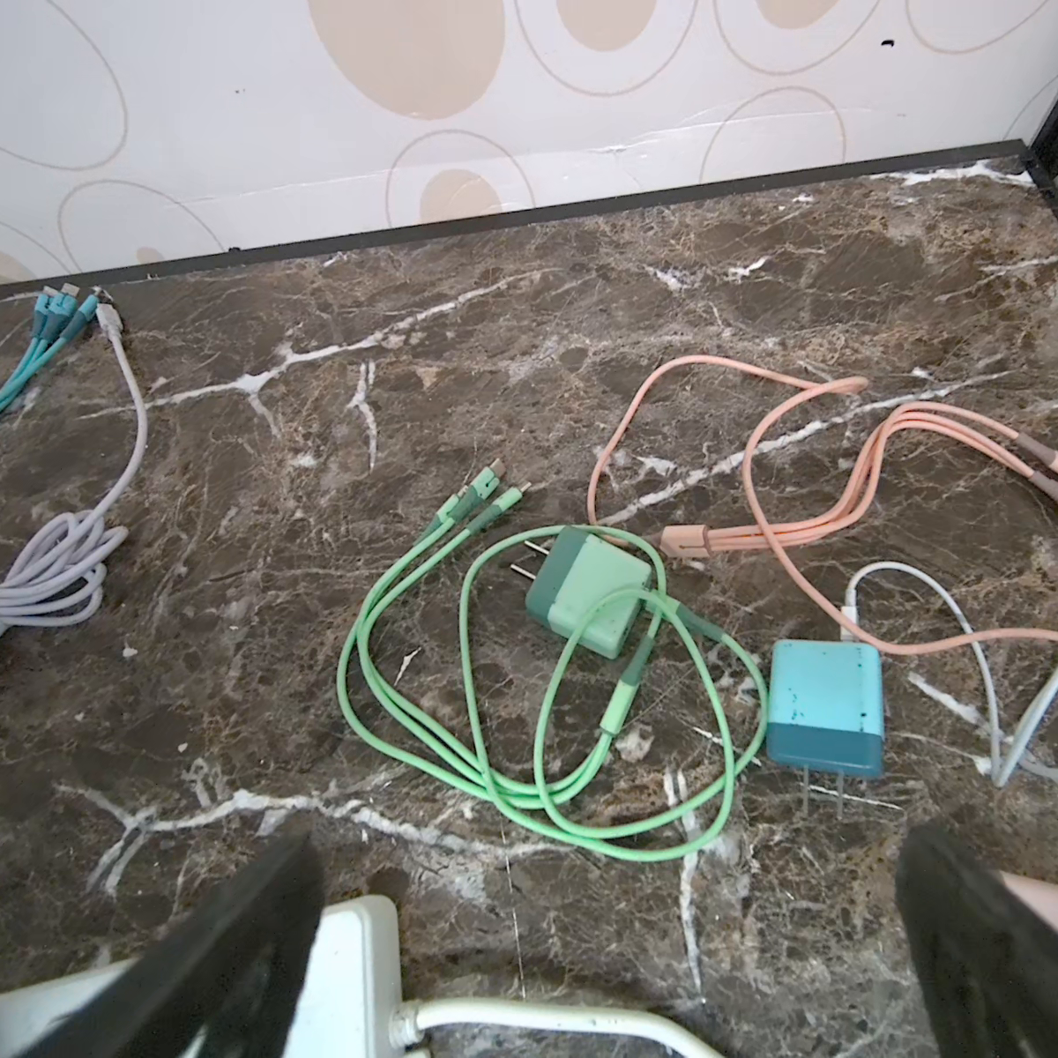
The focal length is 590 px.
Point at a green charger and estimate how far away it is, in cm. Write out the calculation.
Pixel: (589, 596)
Endpoints: (542, 567), (635, 615)
Span in pixels = √((635 - 542)² + (615 - 567)²) = 105 px
True span ≈ 4.5 cm
Depth = focal length · true span / span in pixels = 590 · 4.5 / 105 = 25.3 cm
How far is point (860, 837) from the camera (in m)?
0.235
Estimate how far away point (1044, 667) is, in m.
0.258
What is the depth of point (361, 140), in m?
0.382
